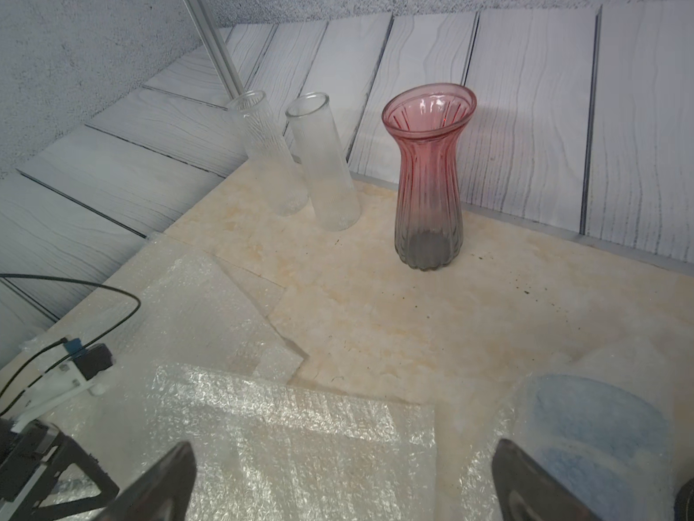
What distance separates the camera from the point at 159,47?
659 mm

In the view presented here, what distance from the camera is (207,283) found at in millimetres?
529

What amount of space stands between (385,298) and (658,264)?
363mm

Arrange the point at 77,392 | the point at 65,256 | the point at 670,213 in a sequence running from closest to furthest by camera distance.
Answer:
the point at 77,392 < the point at 670,213 < the point at 65,256

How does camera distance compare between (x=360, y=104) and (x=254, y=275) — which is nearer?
(x=254, y=275)

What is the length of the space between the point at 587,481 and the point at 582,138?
37.5cm

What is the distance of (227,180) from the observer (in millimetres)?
725

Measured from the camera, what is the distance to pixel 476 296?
16.08 inches

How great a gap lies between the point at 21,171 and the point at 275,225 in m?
0.443

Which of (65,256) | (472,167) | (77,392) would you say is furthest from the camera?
(65,256)

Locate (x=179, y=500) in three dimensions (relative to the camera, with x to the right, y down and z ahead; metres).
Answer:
(-0.047, 0.063, 0.081)

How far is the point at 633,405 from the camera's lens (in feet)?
0.723

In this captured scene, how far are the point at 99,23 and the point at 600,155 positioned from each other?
867mm

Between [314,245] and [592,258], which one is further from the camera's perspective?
[314,245]

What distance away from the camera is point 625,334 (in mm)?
342

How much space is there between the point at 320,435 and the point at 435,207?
29.8 centimetres

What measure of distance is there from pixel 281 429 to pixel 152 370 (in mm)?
236

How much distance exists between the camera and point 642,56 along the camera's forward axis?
342 mm

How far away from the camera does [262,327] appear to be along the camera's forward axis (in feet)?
1.479

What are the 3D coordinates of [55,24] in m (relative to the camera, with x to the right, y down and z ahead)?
(-0.510, -0.383, 0.530)

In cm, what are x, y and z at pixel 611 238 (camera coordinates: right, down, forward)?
(37.8, -2.8, 42.8)

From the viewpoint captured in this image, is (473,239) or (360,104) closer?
(473,239)

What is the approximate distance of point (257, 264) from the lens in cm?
53.5
